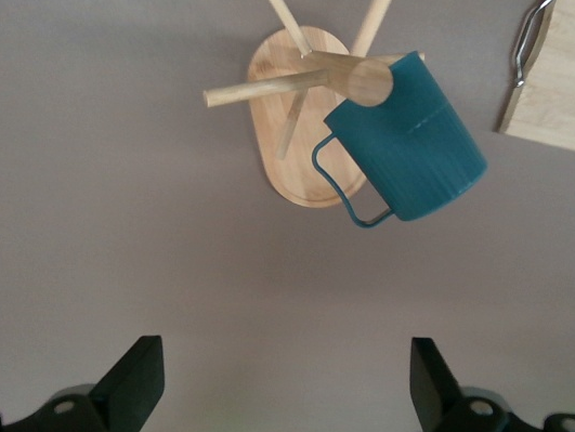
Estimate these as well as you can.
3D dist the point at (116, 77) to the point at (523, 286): 65.2 cm
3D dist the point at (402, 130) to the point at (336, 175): 28.7 cm
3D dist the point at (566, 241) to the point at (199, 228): 55.7 cm
